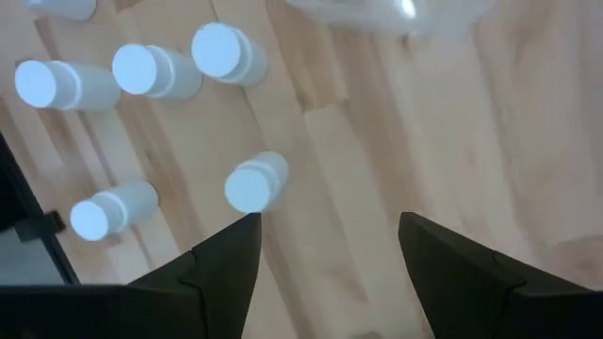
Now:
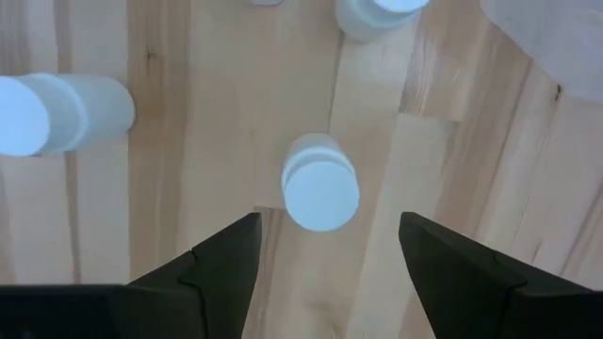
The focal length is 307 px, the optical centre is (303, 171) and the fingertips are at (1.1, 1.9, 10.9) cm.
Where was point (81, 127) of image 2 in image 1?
[124, 215]
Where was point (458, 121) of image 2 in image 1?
[346, 98]
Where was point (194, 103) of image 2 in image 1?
[184, 171]
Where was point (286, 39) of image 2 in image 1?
[213, 107]
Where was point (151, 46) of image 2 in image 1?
[146, 149]
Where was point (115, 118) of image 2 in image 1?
[144, 200]
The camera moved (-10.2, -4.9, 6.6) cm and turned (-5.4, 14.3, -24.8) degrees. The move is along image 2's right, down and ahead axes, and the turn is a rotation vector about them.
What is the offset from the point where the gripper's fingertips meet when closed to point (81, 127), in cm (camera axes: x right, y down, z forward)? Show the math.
Same point in image 1: (124, 215)
Lens distortion: small
Without the rotation = (124, 215) rotated by (5.4, -14.3, 24.8) degrees = (6, 78)
Parallax in x = 6 - 81 = -75 px
Pixels from centre = 6 - 303 = -297 px
Depth = (focal length × move right - pixels from centre × move ahead) / parallax = (307 × (-10.2) - (-297) × 6.6) / (-75) = (-3131.4 - (-1960.2)) / (-75) = -1171.2 / (-75) = 15.6 cm
Right of the camera = (x - centre x) × depth / focal length = (81 - 303) × 15.6 / 307 = -11.3 cm
Down from the camera = (y - centre y) × depth / focal length = (127 - 171) × 15.6 / 307 = -2.2 cm
Offset = (right, down, depth) - fingertips = (-11.3, -2.2, 15.6) - (1.1, 1.9, 10.9) = (-12.4, -4.1, 4.7) cm
Would the fingertips close on that exact spot? no
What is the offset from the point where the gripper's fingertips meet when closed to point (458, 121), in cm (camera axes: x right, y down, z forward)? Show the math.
Same point in image 1: (346, 98)
Lens distortion: small
Without the rotation = (346, 98) rotated by (5.4, -14.3, 24.8) degrees = (305, 78)
Parallax in x = 305 - 458 = -153 px
Pixels from centre = 305 - 303 = 2 px
Depth = (focal length × move right - pixels from centre × move ahead) / parallax = (307 × (-10.2) - 2 × 6.6) / (-153) = (-3131.4 - 13.2) / (-153) = -3144.6 / (-153) = 20.6 cm
Right of the camera ≈ 10.6 cm
Down from the camera ≈ -3.4 cm
Offset = (right, down, depth) - fingertips = (10.6, -3.4, 20.6) - (1.1, 1.9, 10.9) = (9.5, -5.3, 9.7) cm
Would the fingertips close on that exact spot? no
